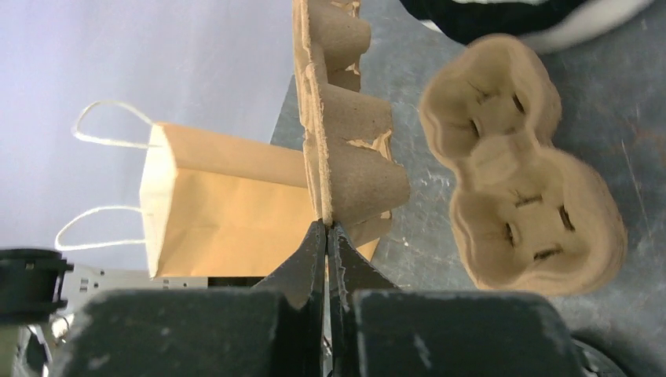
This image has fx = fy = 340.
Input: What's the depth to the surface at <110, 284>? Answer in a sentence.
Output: Along the camera's viewing axis, the surface at <110, 284> is 19.5 inches out.
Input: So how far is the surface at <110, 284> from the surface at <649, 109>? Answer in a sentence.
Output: The distance of the surface at <110, 284> from the surface at <649, 109> is about 25.4 inches.
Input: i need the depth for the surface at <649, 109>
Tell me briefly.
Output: The depth of the surface at <649, 109> is 10.0 inches.
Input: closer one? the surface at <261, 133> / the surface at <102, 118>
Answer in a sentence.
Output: Of the surface at <261, 133> and the surface at <102, 118>, the one in front from the camera's view is the surface at <102, 118>.
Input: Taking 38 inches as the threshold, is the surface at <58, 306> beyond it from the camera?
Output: No
